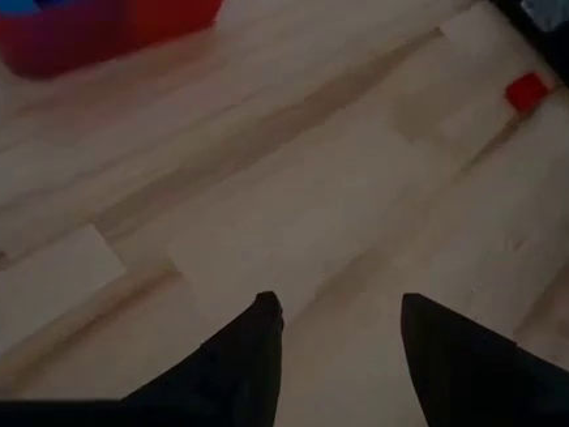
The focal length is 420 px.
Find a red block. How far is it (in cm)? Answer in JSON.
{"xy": [529, 90], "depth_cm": 46.0}
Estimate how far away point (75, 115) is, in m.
0.301
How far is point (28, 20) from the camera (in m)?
0.250
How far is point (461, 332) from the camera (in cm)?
8.0
